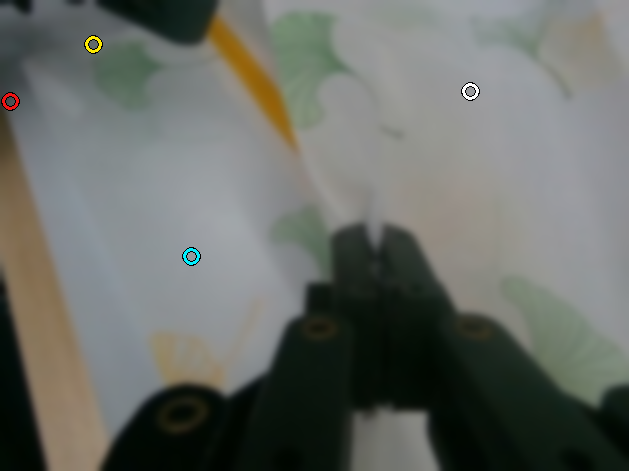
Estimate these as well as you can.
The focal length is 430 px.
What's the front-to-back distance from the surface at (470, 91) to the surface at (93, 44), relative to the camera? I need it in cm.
Roughly 3.7 cm
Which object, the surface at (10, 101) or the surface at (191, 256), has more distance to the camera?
The surface at (10, 101)
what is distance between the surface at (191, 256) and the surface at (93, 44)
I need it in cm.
Roughly 13.9 cm
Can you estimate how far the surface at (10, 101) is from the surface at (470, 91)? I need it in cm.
Roughly 22.7 cm
